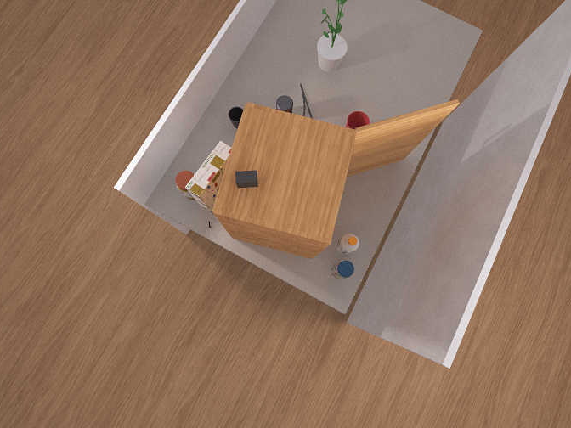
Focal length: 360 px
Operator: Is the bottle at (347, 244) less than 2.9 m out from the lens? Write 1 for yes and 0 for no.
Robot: 1
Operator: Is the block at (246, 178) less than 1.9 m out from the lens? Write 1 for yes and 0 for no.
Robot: 1
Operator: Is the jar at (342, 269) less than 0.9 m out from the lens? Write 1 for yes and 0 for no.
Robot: 0
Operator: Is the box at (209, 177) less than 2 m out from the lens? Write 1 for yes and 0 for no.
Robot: 1
